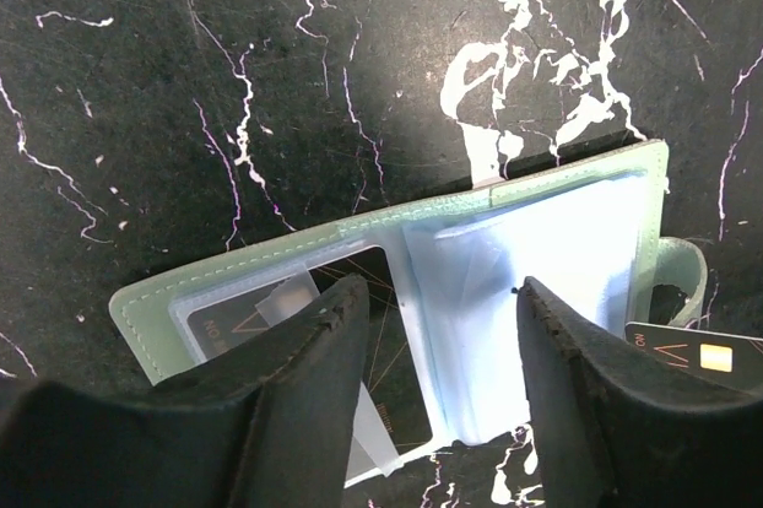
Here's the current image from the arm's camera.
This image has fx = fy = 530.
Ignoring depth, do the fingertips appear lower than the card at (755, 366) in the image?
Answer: nope
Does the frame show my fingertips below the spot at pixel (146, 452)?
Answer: nope
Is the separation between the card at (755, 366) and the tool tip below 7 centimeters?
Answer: nope
